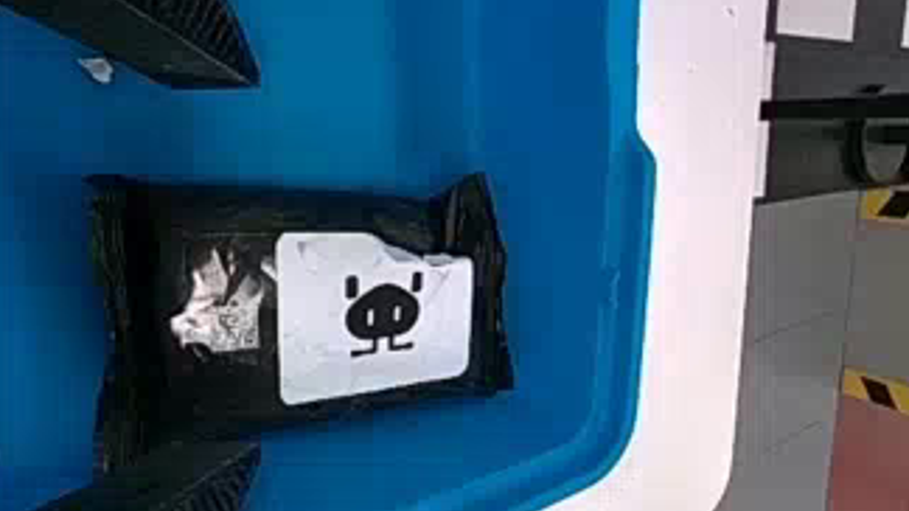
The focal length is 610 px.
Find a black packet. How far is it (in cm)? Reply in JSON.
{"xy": [186, 388], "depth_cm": 17.5}
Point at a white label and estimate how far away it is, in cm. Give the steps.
Location: (371, 301)
Endpoints: (279, 318), (469, 318)
Span in the image = 469 - 279 = 190 px
Real span ≈ 6.6 cm
Depth = focal length * real span / span in the image = 610 * 6.6 / 190 = 21.2 cm
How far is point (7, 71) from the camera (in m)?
0.159
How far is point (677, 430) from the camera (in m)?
0.369
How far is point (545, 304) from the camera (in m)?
0.232
